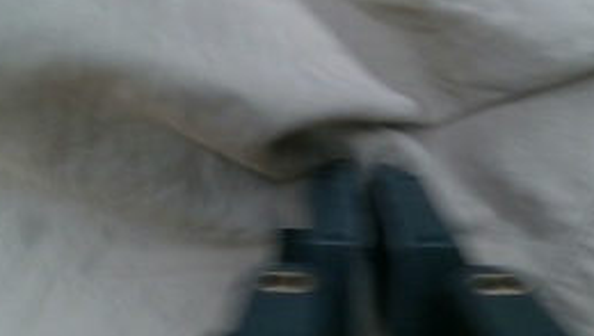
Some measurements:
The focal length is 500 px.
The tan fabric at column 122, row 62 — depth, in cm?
11.7 cm or so.
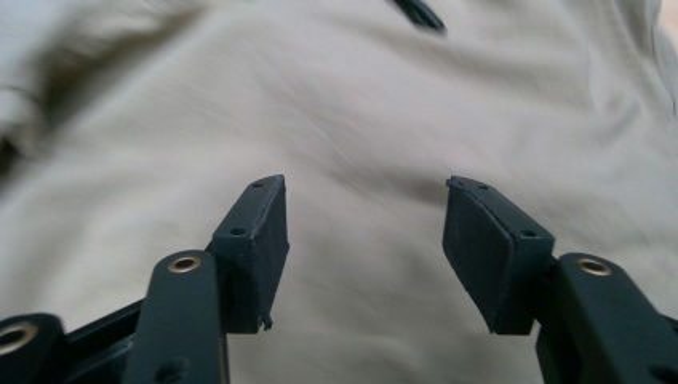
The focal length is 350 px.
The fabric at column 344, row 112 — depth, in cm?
17.8 cm or so.
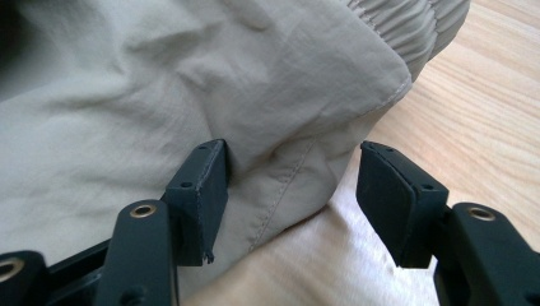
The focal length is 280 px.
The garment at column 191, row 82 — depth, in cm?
10.4 cm or so.
